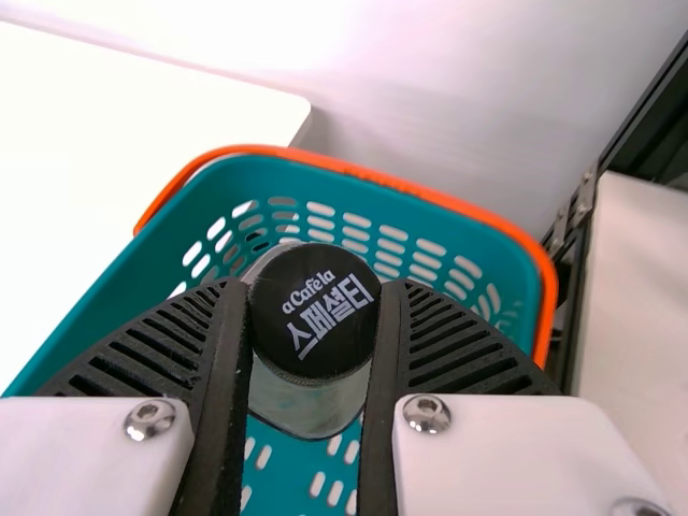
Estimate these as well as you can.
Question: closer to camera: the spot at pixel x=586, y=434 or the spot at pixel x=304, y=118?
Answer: the spot at pixel x=586, y=434

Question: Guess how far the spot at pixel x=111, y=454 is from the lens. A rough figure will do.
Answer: 60 mm

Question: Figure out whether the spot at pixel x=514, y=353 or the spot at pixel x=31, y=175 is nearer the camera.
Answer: the spot at pixel x=514, y=353

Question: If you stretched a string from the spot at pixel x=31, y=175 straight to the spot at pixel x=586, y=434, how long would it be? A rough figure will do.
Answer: 665 mm

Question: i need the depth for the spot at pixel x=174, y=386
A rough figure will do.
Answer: 81 mm

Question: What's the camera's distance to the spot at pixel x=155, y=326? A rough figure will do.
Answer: 100 mm

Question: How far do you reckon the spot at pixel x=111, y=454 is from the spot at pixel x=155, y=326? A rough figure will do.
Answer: 43 mm

